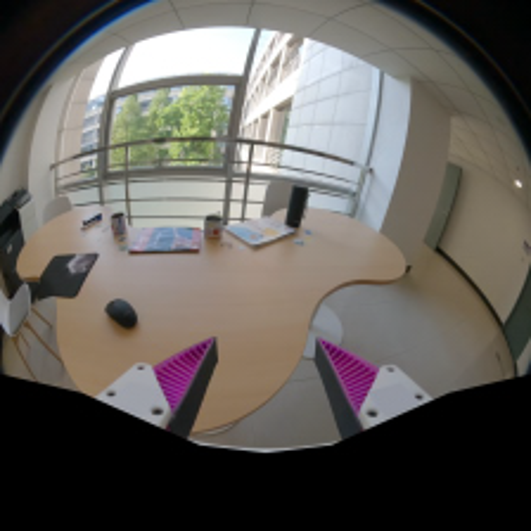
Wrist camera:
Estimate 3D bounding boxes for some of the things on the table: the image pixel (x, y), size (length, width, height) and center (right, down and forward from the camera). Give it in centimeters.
black computer mouse: [119, 311]; [10.5, 5.5, 3.6]; [-35.0, 11.7, 40.4] cm

